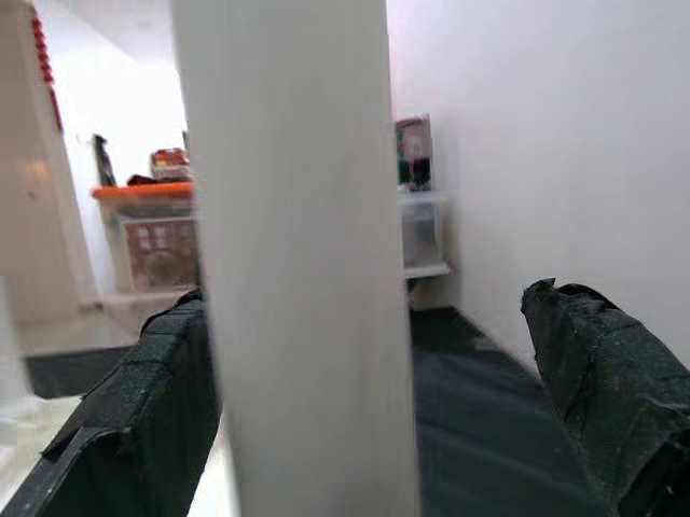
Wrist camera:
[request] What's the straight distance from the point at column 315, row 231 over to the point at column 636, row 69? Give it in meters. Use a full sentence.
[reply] From the point at column 315, row 231 to the point at column 636, row 69 it is 0.476 meters.
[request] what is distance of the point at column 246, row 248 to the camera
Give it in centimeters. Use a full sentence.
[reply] Relative to the camera, the point at column 246, row 248 sits at a depth of 6.8 centimeters.
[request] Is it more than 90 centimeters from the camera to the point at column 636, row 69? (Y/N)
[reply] N
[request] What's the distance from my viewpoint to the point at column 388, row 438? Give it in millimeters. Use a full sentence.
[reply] Measured from the camera, the point at column 388, row 438 is 75 millimeters away.
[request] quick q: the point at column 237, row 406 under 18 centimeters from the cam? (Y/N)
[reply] Y
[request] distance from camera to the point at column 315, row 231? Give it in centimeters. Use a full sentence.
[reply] The estimated depth of the point at column 315, row 231 from the camera is 6.4 centimeters.
